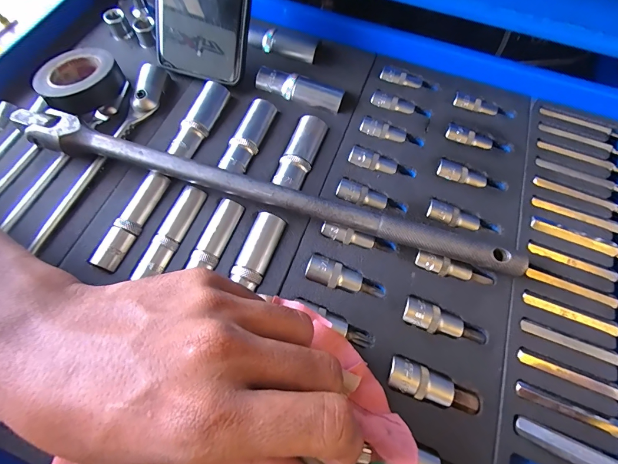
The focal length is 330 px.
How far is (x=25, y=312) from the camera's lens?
0.14 meters

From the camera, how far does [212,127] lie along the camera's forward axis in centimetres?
26.5

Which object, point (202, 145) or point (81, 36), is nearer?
point (202, 145)

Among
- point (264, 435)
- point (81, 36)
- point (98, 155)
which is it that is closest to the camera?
point (264, 435)

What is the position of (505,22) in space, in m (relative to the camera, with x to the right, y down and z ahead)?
(0.160, -0.171, 0.268)

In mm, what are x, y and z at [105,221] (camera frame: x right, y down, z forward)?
(-145, -8, 227)

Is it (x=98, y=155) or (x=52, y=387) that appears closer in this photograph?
(x=52, y=387)

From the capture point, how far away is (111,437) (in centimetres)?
11.4

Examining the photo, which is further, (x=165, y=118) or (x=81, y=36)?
(x=81, y=36)

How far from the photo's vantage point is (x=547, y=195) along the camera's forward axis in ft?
0.86

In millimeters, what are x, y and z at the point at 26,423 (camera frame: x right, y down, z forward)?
(-107, 72, 123)

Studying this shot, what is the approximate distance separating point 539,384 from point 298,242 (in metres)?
0.17

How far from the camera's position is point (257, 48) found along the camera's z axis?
11.83 inches

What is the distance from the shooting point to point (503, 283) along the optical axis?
23.1 cm

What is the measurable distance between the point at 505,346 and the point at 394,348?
70 millimetres

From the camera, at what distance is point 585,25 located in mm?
257

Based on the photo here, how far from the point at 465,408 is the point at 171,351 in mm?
173

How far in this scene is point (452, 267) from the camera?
0.23 m

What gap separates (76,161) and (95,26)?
0.526 ft

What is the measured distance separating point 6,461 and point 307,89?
0.31 meters

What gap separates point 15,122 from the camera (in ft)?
0.77

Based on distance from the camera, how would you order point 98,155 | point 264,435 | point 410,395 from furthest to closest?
point 98,155
point 410,395
point 264,435

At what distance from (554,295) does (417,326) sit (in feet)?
0.32
